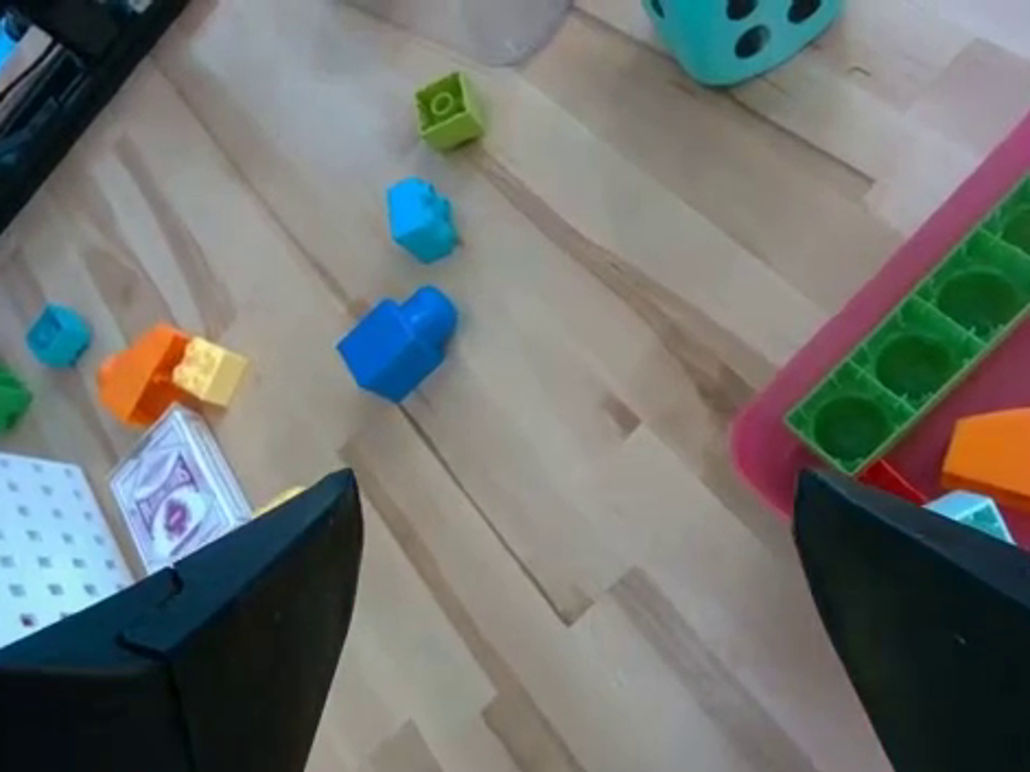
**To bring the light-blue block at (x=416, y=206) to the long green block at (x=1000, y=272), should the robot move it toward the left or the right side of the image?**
right

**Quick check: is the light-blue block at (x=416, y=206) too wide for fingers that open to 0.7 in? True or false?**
true

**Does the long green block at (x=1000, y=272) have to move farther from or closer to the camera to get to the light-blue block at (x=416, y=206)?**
farther

